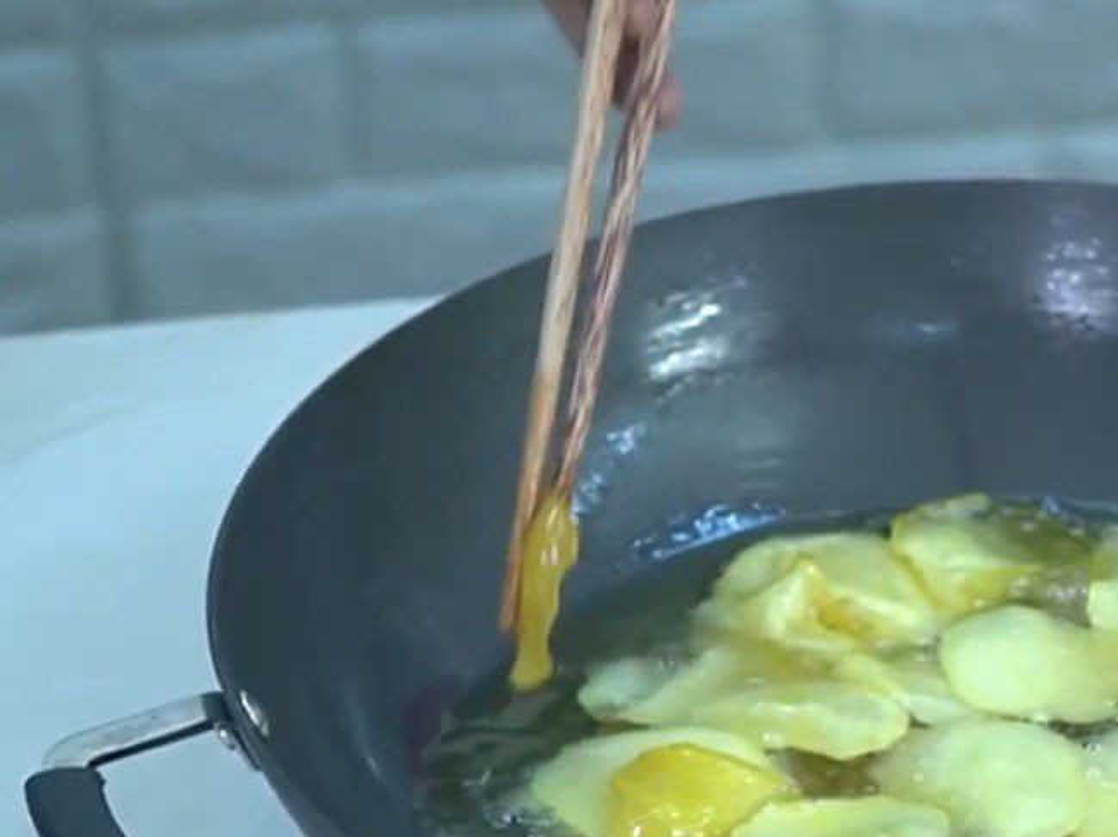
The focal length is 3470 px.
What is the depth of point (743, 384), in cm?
127.6
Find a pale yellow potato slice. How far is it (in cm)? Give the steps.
Position in the image: (603, 762)
Endpoints: (534, 796), (758, 748)
Size in the image = √((758 - 534)² + (796 - 748)²) = 229 px
Physical size ≈ 7.3 cm
Distance = focal length · physical size / size in the image = 3470 · 7.3 / 229 = 110.6 cm
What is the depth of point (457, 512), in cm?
120.2
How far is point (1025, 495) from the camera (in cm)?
127.6
